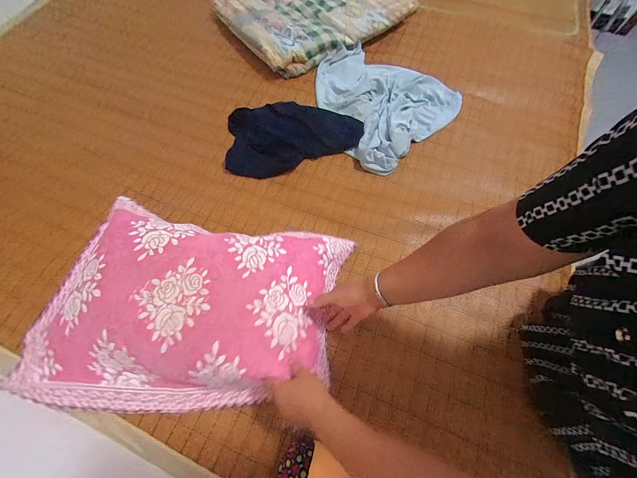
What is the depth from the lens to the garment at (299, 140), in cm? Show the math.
Edges: (225, 153), (363, 132)
Physical span across the line of sight: about 38.0 cm
Span in the image = sqrt((363 - 225)^2 + (153 - 132)^2) = 140 px
Focal length: about 270 px
Distance from the camera = focal length * physical span / span in the image = 270 * 38.0 / 140 = 73.3 cm
